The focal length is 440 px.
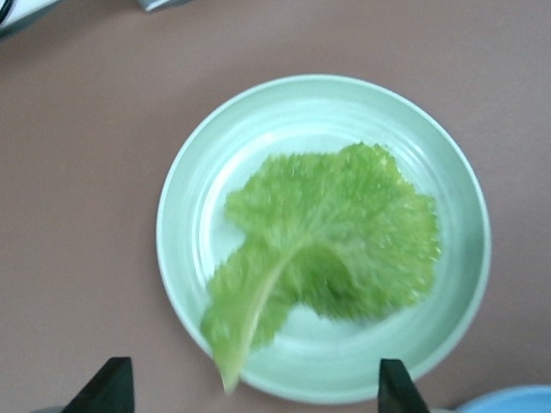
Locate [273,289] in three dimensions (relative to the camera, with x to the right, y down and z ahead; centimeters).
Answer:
(-0.1, 4.8, 25.6)

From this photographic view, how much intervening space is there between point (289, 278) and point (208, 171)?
8.4cm

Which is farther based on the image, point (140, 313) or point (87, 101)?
point (87, 101)

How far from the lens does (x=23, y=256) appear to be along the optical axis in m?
0.275

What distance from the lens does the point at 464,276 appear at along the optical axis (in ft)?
0.849

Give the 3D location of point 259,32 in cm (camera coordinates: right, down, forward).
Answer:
(-1.2, -12.8, 32.5)

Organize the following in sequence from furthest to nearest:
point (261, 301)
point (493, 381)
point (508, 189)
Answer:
1. point (508, 189)
2. point (493, 381)
3. point (261, 301)

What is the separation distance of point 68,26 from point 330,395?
1.010 ft

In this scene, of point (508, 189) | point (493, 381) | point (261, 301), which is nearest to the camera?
point (261, 301)

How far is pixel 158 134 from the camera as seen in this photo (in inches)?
11.84

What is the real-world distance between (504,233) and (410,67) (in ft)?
0.443

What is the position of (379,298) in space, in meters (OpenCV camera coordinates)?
(0.058, 0.051, 0.243)

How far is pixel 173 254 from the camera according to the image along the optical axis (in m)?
0.254

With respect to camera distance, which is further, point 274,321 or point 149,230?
point 149,230

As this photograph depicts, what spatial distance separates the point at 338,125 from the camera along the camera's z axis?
0.292 metres

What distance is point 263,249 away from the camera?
0.261 metres

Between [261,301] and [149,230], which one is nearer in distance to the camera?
[261,301]

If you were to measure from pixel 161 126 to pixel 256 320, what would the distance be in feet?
0.498

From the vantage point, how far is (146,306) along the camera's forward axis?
0.882 ft

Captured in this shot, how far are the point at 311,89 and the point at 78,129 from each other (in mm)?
159

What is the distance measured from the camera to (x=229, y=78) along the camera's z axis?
314 millimetres

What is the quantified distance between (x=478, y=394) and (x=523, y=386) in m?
0.029

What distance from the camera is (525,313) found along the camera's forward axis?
271 mm
